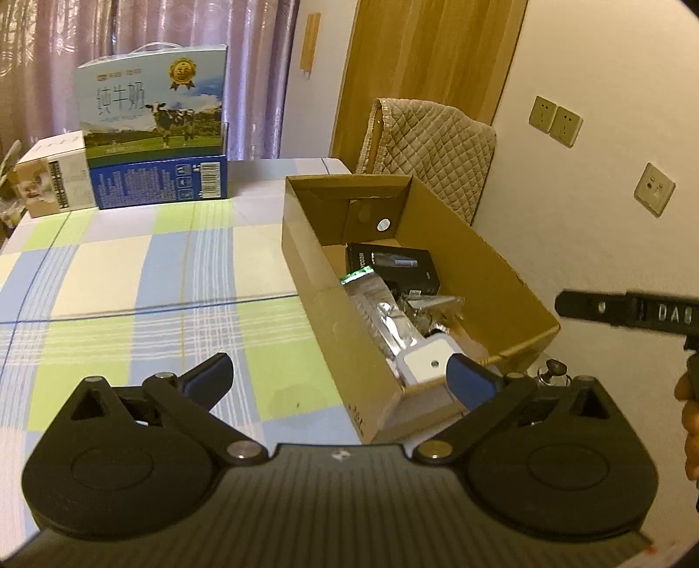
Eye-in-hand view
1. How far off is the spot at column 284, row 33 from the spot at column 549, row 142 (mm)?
1137 millimeters.
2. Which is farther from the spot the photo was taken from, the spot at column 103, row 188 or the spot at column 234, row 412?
The spot at column 103, row 188.
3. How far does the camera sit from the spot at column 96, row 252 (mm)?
420 millimeters.
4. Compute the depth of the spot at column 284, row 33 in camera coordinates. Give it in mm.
1104 millimeters.
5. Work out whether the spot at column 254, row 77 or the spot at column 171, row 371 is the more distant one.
The spot at column 254, row 77.
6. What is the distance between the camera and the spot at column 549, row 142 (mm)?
666 millimeters.
